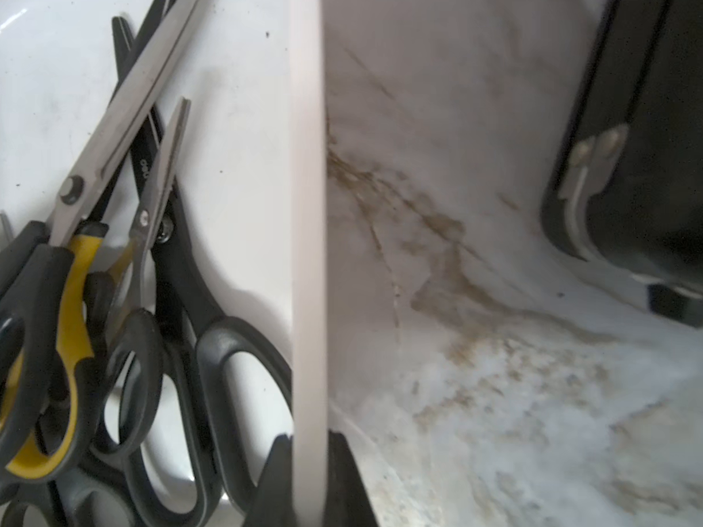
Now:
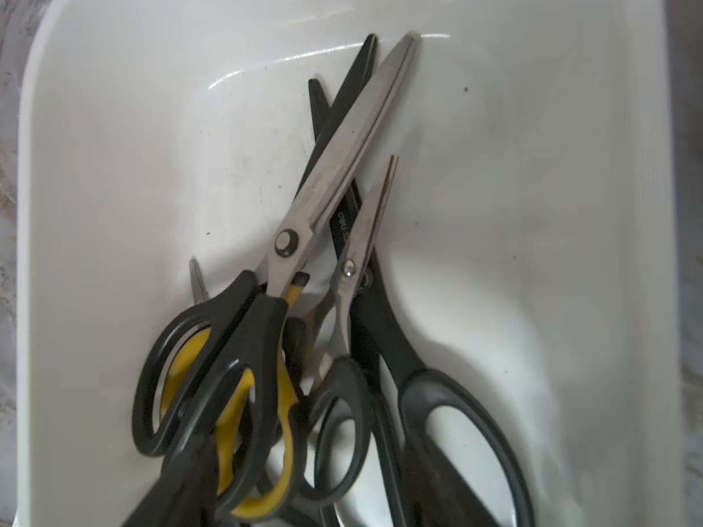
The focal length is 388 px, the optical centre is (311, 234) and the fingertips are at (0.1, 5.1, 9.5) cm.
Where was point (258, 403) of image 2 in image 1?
[32, 360]
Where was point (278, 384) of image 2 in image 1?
[59, 339]
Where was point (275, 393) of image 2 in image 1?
[52, 349]
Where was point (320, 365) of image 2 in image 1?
[118, 318]
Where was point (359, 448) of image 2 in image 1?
[148, 399]
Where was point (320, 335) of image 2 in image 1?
[122, 288]
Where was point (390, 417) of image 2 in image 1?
[191, 366]
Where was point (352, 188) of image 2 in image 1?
[154, 134]
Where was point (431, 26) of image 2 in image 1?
out of view
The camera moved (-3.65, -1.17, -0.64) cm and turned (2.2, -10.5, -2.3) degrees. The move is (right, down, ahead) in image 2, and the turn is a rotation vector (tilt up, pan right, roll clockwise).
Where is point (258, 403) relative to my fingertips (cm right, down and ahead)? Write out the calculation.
Match in image 1: (32, 360)
Lens distortion: small
With the camera's turn undone = (32, 360) rotated by (-2.2, 10.5, 2.3) degrees = (121, 354)
Shift in x = 121 - 258 = -137 px
Pixels from centre = 121 - 311 = -190 px
Depth = (focal length * move right - pixels from centre * move ahead) / shift = (388 * (-3.65) - (-190) * (-0.64)) / (-137) = (-1416.2 - 121.6) / (-137) = -1537.8 / (-137) = 11.2 cm
Right of the camera ≈ -1.5 cm
Down from the camera ≈ 4.5 cm
Offset = (right, down, depth) - fingertips = (-1.5, 4.5, 11.2) - (0.1, 5.1, 9.5) = (-1.6, -0.6, 1.7) cm
Between the fingers? no
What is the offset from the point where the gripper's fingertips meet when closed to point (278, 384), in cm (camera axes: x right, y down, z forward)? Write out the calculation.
Match in image 1: (59, 339)
Lens distortion: small
With the camera's turn undone = (59, 339) rotated by (-2.2, 10.5, 2.3) degrees = (145, 336)
Shift in x = 145 - 278 = -133 px
Pixels from centre = 145 - 311 = -166 px
Depth = (focal length * move right - pixels from centre * move ahead) / shift = (388 * (-3.65) - (-166) * (-0.64)) / (-133) = (-1416.2 - 106.24) / (-133) = -1522.44 / (-133) = 11.4 cm
Right of the camera ≈ -1.0 cm
Down from the camera ≈ 4.1 cm
Offset = (right, down, depth) - fingertips = (-1.0, 4.1, 11.4) - (0.1, 5.1, 9.5) = (-1.1, -1.0, 1.9) cm
Between the fingers? no
